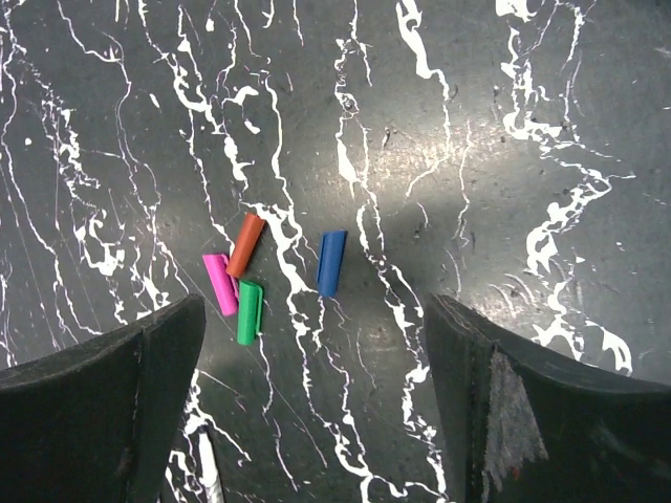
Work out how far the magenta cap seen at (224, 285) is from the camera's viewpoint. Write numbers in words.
twenty-seven centimetres
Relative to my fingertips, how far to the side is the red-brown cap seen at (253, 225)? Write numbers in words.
left four centimetres
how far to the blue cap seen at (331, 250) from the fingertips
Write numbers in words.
ten centimetres
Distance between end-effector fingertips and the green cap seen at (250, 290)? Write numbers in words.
twelve centimetres
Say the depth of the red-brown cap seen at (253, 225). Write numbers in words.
twenty-five centimetres
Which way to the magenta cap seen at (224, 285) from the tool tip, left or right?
left
